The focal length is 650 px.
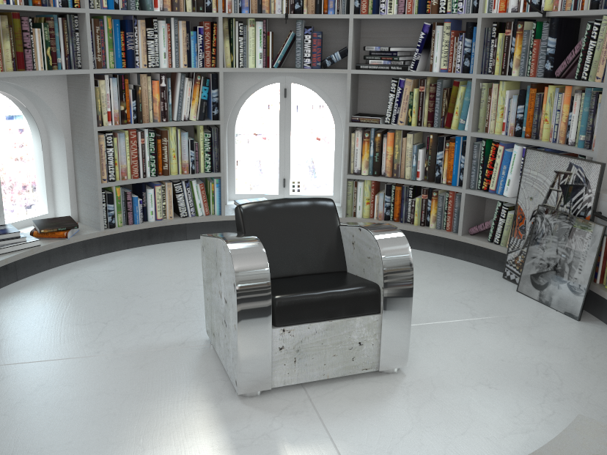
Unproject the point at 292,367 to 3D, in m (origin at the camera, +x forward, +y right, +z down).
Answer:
(2.82, -0.05, 0.61)

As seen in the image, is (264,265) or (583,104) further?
(583,104)

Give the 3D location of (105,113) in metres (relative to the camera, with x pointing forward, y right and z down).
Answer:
(4.39, -1.35, -0.77)

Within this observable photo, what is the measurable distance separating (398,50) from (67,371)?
3.09m

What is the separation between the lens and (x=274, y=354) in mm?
2768

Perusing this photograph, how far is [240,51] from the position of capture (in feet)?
15.5

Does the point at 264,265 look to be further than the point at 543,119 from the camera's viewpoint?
No

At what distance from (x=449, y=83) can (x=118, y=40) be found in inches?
91.2

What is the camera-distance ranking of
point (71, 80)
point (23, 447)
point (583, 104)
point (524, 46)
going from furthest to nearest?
point (71, 80) → point (524, 46) → point (583, 104) → point (23, 447)

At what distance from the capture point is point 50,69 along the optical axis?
4.08 metres

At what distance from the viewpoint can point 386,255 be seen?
287 cm

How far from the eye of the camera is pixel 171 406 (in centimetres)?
271

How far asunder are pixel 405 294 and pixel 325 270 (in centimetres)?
46

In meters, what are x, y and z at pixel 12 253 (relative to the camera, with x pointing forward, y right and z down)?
(4.03, -1.83, 0.17)

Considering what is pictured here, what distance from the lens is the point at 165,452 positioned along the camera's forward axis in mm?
2411

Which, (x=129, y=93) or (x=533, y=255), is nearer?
(x=533, y=255)

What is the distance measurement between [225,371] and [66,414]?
724 mm

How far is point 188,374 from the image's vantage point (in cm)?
297

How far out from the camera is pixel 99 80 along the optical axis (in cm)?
432

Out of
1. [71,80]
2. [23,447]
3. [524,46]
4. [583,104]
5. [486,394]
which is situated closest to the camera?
[23,447]

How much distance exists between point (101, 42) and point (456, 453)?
11.2 feet

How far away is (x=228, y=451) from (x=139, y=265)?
220 centimetres

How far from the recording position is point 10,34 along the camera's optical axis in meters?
3.85
